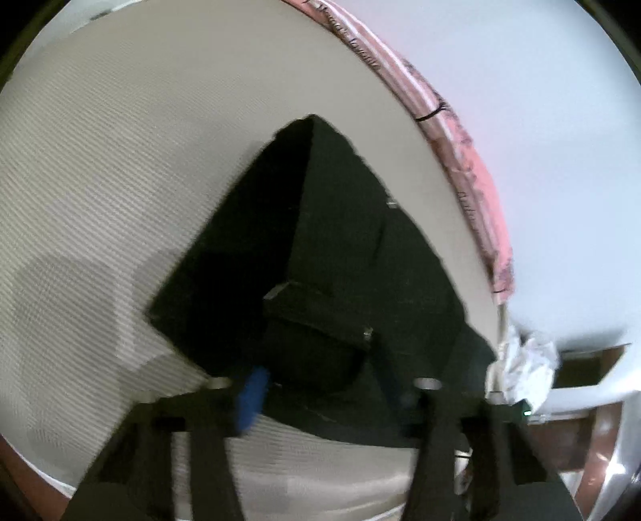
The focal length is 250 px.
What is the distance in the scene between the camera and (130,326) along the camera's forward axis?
9.3cm

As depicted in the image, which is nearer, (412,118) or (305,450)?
(305,450)

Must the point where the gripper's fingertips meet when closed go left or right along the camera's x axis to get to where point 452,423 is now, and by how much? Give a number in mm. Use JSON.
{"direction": "right", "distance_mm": 39}

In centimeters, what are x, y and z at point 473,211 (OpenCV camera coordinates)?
(34.5, -13.6, 47.3)

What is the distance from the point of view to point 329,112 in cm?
22.6

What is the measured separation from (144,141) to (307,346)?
0.498ft

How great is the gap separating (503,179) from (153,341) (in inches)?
31.91

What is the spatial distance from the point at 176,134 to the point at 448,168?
0.490m

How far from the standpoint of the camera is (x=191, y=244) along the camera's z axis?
12.2cm

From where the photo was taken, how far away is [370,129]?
27.5cm

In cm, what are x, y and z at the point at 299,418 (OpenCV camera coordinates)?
(-1.5, 9.8, 14.3)

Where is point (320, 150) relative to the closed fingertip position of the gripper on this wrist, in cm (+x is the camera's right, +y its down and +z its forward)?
(-0.1, -10.8, 0.6)

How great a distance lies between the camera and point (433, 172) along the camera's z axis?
39.9 centimetres

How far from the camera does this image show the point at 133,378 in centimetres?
8.8

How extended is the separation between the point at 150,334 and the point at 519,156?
80.1cm

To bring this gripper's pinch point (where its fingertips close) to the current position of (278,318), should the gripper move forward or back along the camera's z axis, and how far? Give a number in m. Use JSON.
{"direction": "back", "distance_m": 0.031}

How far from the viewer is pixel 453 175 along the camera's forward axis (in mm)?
435

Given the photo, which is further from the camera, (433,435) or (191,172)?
(191,172)

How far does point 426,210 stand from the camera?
344mm

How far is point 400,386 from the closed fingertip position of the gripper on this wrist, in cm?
6.3

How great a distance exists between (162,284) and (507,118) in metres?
0.736

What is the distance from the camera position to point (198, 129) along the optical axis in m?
0.132

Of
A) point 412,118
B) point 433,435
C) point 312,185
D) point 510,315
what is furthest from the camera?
point 510,315

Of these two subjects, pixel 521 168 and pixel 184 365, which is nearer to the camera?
pixel 184 365

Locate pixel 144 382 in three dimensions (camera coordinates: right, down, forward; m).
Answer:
(-0.090, 0.057, 0.091)

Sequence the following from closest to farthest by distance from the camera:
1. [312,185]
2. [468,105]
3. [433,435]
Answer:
[433,435]
[312,185]
[468,105]

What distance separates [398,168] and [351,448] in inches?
12.94
